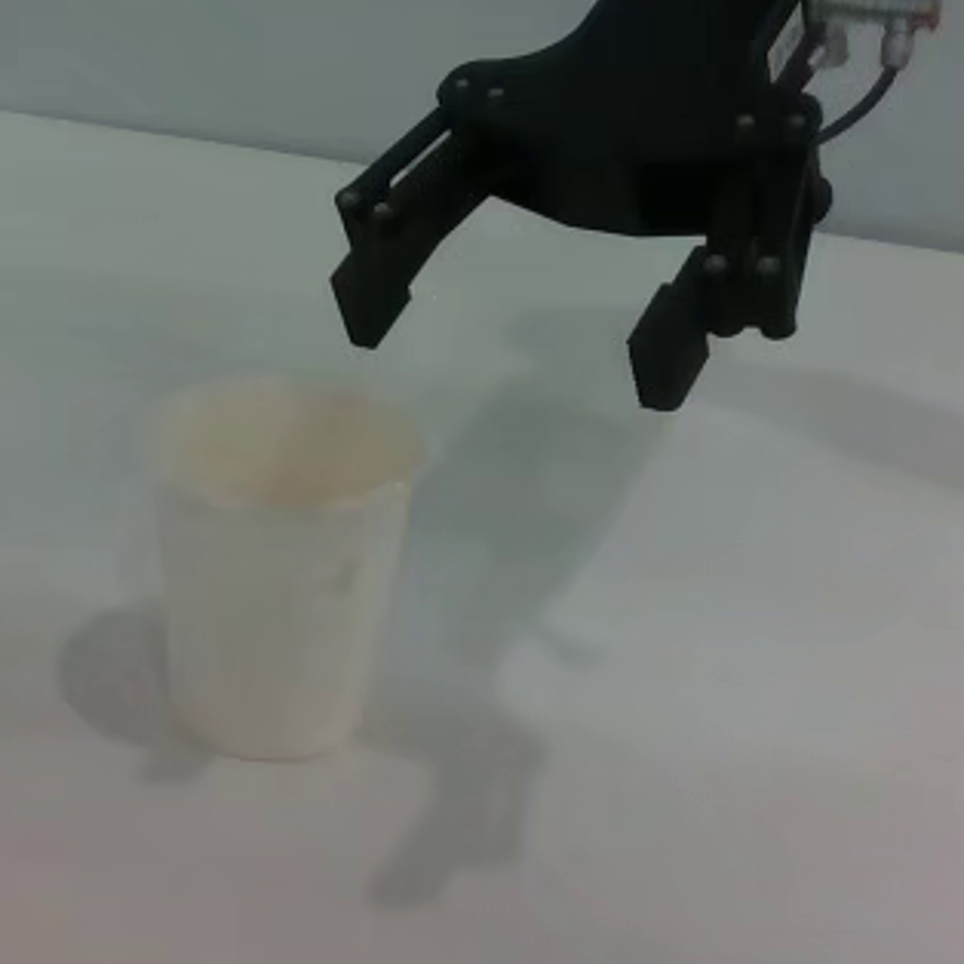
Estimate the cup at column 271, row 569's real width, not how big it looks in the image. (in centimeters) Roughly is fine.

Approximately 6 cm

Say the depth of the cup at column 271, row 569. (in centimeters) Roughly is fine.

Approximately 46 cm

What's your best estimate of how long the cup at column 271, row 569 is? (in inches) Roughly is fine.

Approximately 4 in

